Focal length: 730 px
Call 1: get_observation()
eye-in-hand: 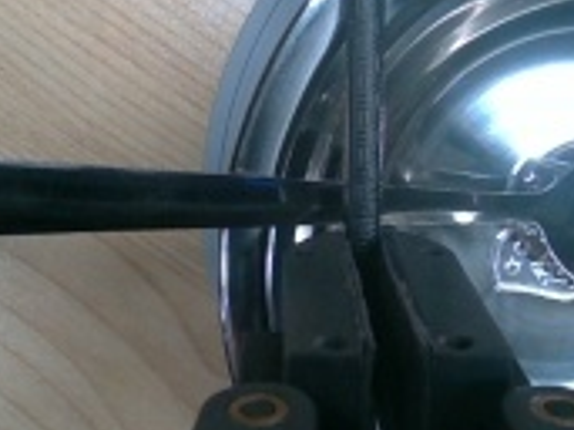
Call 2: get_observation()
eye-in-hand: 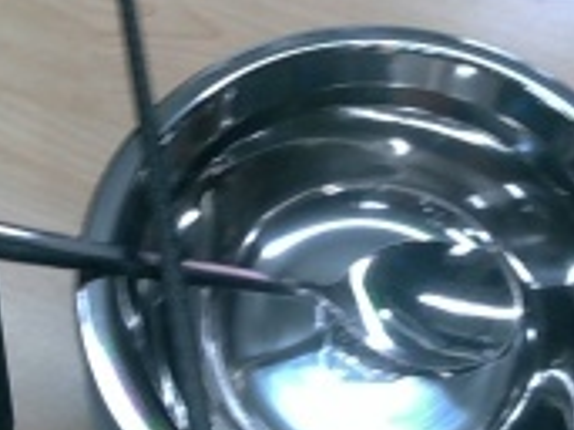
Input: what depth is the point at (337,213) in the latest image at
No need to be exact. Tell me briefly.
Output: Around 21 centimeters.
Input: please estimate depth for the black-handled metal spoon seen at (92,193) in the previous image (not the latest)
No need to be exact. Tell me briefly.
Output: Its depth is about 9 centimeters.
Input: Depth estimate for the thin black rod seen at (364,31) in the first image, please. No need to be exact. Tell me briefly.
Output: 8 centimeters, roughly.
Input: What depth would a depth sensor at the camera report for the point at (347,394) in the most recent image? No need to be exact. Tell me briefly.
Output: It's roughly 19 centimeters from the lens.
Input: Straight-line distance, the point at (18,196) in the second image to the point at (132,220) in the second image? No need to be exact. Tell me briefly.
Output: roughly 7 centimeters
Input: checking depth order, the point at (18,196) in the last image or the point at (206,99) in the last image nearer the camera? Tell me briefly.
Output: The point at (206,99) in the last image is nearer.
